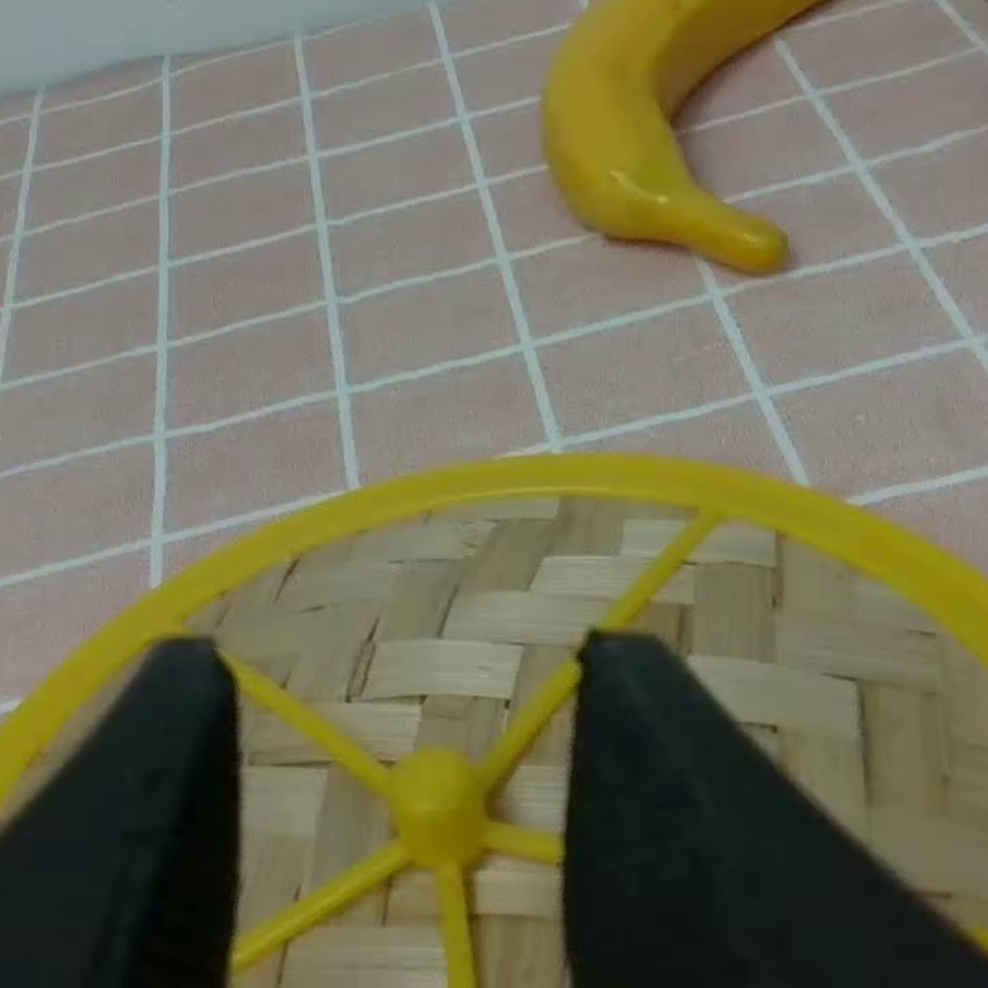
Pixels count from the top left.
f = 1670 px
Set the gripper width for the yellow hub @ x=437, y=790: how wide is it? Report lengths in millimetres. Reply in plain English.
Something like 14 mm.
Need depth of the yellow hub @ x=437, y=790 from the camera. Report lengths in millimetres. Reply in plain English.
Approximately 256 mm.
